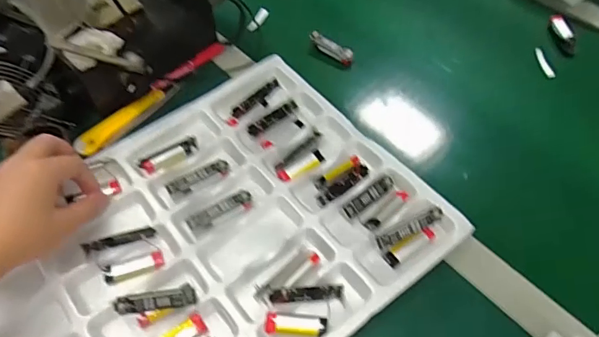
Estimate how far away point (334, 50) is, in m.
0.629
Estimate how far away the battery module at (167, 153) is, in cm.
51.3
